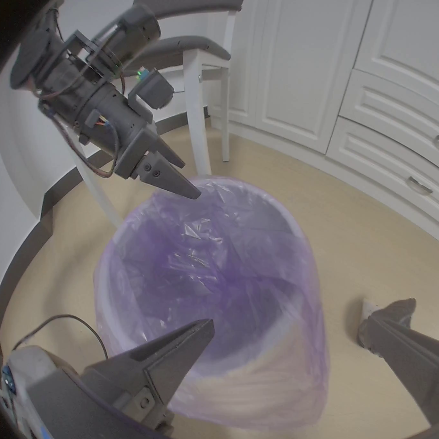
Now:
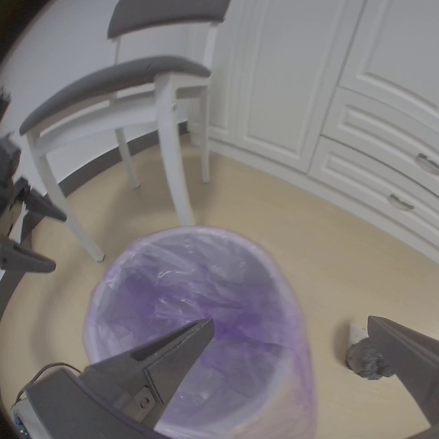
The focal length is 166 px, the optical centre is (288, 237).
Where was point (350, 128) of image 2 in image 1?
[368, 109]
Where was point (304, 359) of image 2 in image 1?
[314, 300]
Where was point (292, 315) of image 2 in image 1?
[305, 255]
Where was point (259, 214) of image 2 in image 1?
[276, 191]
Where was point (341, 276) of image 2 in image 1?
[356, 253]
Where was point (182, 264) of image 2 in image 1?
[201, 214]
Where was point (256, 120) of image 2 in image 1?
[276, 103]
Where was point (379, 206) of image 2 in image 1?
[397, 189]
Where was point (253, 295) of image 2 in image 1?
[267, 243]
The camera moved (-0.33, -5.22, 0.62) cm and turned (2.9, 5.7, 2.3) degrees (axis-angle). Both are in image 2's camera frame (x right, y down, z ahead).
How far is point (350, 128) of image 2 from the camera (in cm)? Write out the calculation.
Same point in image 1: (368, 109)
Lens distortion: too large to triangulate
Depth ≈ 49.0 cm
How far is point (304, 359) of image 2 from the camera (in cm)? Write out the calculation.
Same point in image 1: (314, 300)
Lens distortion: too large to triangulate
Depth ≈ 13.7 cm
